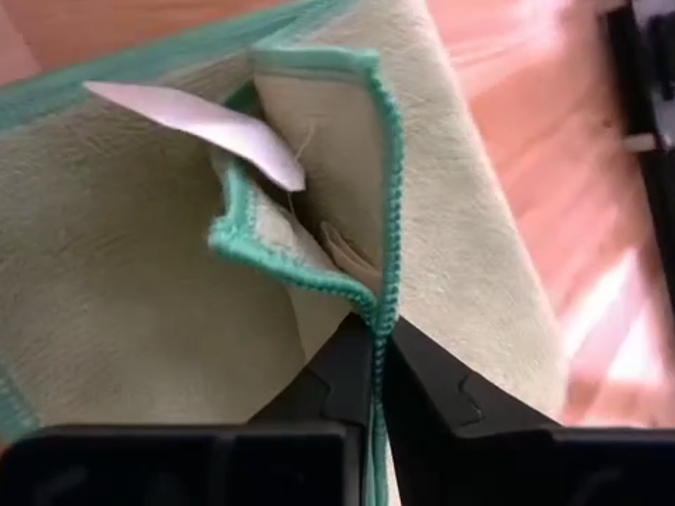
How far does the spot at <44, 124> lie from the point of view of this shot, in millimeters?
Approx. 115 mm
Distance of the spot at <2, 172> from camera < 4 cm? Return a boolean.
False
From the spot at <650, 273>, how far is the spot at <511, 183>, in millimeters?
Approx. 228 mm
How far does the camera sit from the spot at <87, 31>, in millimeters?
Approx. 122 mm
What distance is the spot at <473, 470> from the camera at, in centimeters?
Approx. 5.0 cm
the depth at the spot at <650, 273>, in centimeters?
Approx. 38.8 cm
